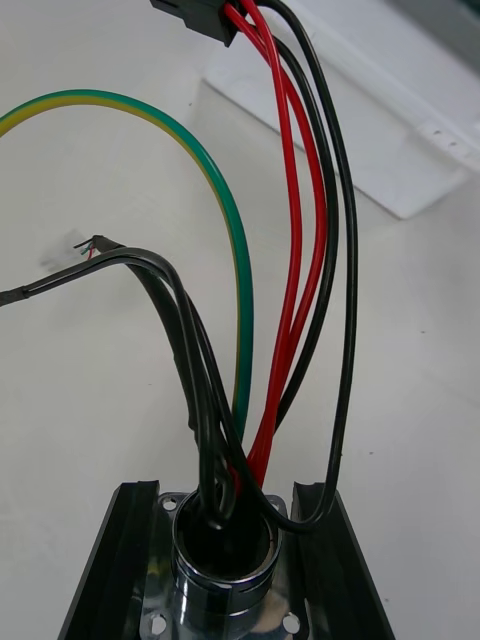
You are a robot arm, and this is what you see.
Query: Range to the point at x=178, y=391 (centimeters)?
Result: approximately 24.3 centimeters
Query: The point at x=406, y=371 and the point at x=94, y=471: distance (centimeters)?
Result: approximately 24.1 centimeters
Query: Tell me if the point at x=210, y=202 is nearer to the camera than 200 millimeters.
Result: no
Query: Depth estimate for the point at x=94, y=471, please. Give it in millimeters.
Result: approximately 212 millimeters
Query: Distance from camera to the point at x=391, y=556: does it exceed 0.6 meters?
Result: no
